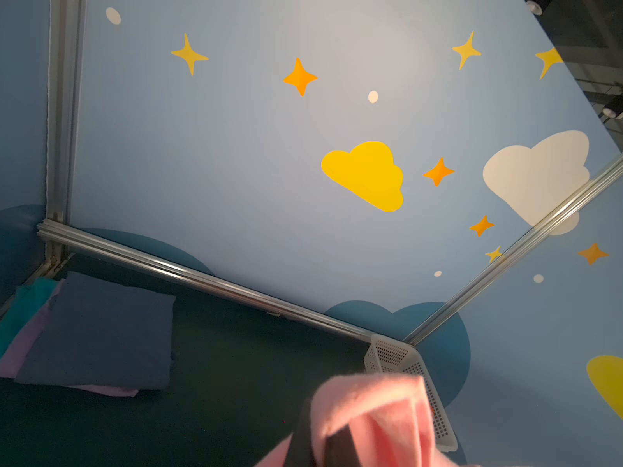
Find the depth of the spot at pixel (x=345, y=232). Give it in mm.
754 millimetres.
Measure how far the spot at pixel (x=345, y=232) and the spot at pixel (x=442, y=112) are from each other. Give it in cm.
36.4 centimetres.
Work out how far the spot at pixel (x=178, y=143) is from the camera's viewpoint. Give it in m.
0.579 metres.
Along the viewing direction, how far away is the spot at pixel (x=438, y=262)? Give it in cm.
84.3 centimetres.
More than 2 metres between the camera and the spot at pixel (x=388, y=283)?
No.
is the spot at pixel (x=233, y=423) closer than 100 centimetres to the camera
Yes.
